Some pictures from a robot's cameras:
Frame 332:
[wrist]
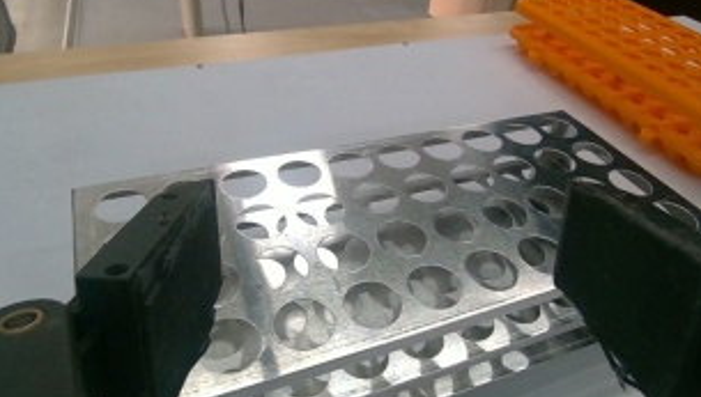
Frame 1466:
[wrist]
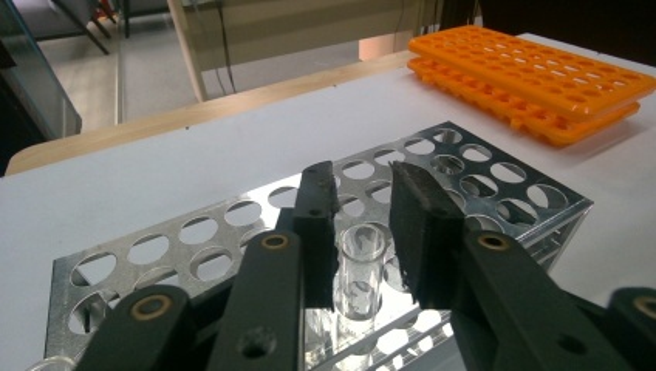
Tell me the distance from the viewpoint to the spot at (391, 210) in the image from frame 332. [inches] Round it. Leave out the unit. 8
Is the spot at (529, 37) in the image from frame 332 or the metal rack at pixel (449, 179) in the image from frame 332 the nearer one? metal rack at pixel (449, 179) in the image from frame 332
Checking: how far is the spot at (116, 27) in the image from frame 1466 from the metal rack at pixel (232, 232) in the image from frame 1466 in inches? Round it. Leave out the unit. 162
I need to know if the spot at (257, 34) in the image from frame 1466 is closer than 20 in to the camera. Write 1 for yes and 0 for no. 0
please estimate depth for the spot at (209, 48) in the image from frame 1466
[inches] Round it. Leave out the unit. 55
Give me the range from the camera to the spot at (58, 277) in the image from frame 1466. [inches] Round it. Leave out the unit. 6
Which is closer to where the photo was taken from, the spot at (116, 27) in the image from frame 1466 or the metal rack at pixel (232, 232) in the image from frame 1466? metal rack at pixel (232, 232) in the image from frame 1466
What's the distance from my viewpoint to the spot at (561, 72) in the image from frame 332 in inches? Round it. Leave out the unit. 18
